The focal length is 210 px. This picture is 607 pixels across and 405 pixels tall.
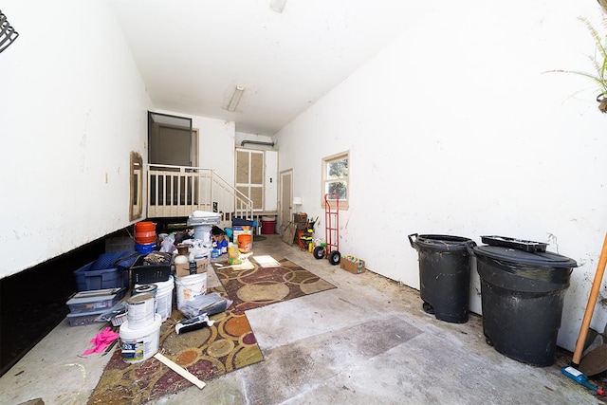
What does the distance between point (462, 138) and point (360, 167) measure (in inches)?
61.3

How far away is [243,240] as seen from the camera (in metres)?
4.48

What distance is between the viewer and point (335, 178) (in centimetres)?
443

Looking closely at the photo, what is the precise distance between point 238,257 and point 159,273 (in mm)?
1852

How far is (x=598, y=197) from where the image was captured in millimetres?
1545

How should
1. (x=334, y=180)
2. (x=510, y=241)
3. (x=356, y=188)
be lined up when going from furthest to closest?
(x=334, y=180) > (x=356, y=188) > (x=510, y=241)

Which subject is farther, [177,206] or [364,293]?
[177,206]

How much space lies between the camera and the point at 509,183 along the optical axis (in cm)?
197

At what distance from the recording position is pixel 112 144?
2.63 meters

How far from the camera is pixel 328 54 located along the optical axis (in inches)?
134

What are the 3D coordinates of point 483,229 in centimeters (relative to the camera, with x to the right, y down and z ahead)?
(185, 27, 215)

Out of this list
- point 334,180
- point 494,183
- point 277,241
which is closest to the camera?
point 494,183

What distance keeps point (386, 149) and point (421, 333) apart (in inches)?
94.3

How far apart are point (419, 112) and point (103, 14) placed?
12.9 feet

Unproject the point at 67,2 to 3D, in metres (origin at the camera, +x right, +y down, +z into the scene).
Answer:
(-1.88, -1.59, 1.66)

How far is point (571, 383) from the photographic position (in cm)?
137

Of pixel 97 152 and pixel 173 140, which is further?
pixel 173 140

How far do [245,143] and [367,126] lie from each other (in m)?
4.96

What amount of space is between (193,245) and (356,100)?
153 inches

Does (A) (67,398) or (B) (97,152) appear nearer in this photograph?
(A) (67,398)

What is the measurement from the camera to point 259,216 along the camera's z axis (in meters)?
7.43

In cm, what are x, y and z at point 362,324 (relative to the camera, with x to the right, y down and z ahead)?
(56, 116, 199)

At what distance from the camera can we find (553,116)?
1.74m
